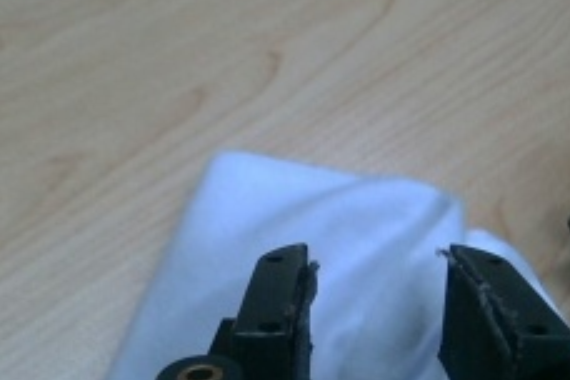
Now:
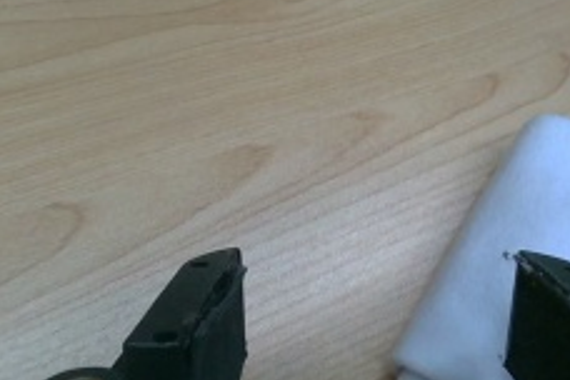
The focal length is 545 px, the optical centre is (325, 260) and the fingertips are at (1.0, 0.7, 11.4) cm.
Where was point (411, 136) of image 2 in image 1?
[112, 167]
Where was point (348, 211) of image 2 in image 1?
[47, 258]
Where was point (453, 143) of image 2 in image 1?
[158, 164]
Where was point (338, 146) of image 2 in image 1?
[34, 195]
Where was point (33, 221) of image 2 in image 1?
out of view
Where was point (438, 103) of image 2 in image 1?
[141, 128]
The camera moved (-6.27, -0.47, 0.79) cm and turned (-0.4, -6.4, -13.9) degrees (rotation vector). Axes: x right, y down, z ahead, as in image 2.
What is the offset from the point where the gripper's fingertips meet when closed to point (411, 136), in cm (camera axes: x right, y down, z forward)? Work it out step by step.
In image 1: (112, 167)
Lens distortion: small
With the camera's turn undone = (112, 167) rotated by (0.4, 6.4, 13.9) degrees = (206, 127)
Shift in x = 206 - 411 = -205 px
Pixels from centre = 206 - 325 = -119 px
Depth = (focal length * move right - pixels from centre * move ahead) / shift = (545 * (-6.27) - (-119) * 0.79) / (-205) = (-3417.15 - (-94.01)) / (-205) = -3323.14 / (-205) = 16.2 cm
Right of the camera = (x - centre x) * depth / focal length = (411 - 325) * 16.2 / 545 = 2.6 cm
Down from the camera = (y - centre y) * depth / focal length = (136 - 260) * 16.2 / 545 = -3.7 cm
From the fingertips = (right, down, depth) - fingertips = (2.6, -3.7, 16.2) - (1.0, 0.7, 11.4) = (1.6, -4.4, 4.8) cm
Between the fingers? no
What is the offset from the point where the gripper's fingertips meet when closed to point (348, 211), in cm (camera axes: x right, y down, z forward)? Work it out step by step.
In image 1: (47, 258)
Lens distortion: small
With the camera's turn undone = (47, 258) rotated by (0.4, 6.4, 13.9) degrees = (128, 198)
Shift in x = 128 - 348 = -220 px
Pixels from centre = 128 - 325 = -197 px
Depth = (focal length * move right - pixels from centre * move ahead) / shift = (545 * (-6.27) - (-197) * 0.79) / (-220) = (-3417.15 - (-155.63)) / (-220) = -3261.52 / (-220) = 14.8 cm
Right of the camera = (x - centre x) * depth / focal length = (348 - 325) * 14.8 / 545 = 0.6 cm
Down from the camera = (y - centre y) * depth / focal length = (211 - 260) * 14.8 / 545 = -1.3 cm
From the fingertips = (right, down, depth) - fingertips = (0.6, -1.3, 14.8) - (1.0, 0.7, 11.4) = (-0.4, -2.0, 3.4) cm
Between the fingers? no
